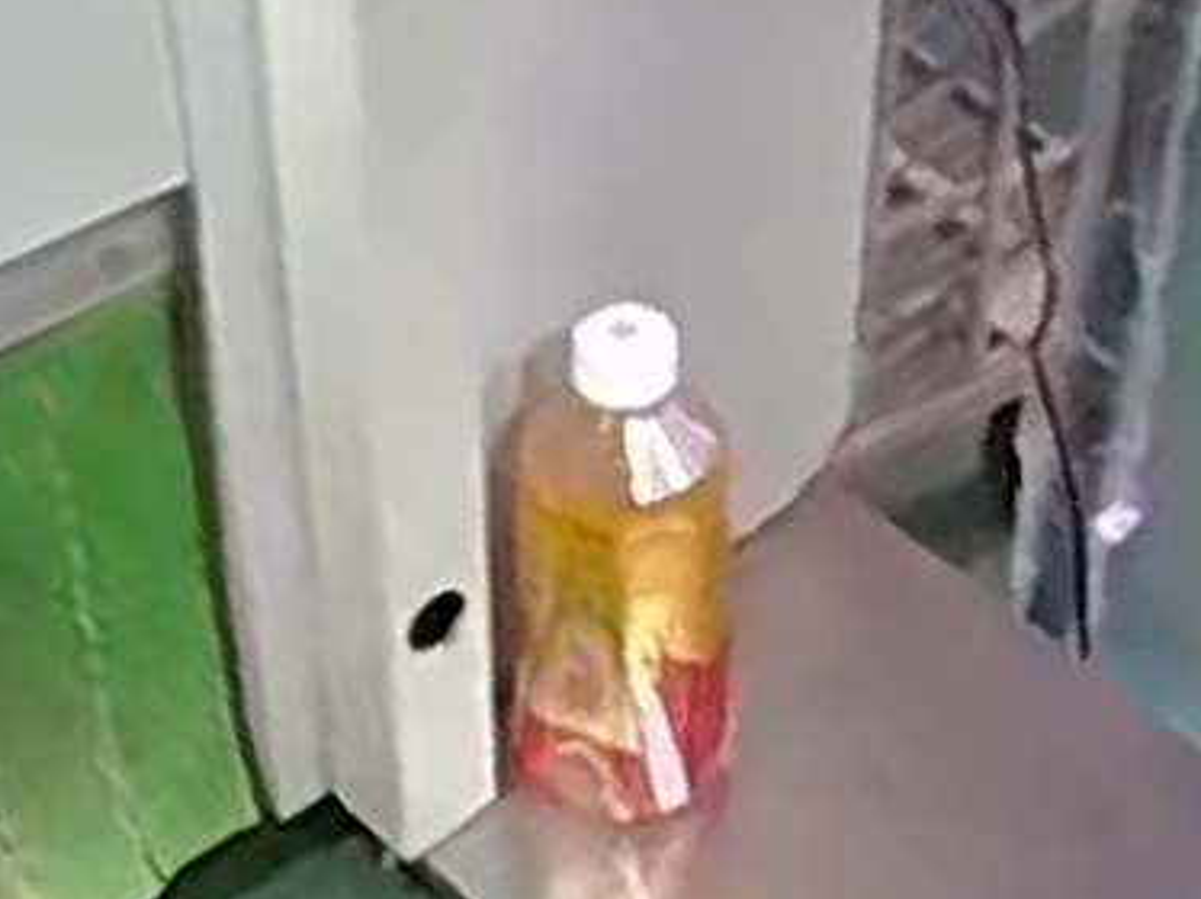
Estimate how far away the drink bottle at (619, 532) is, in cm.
81.7
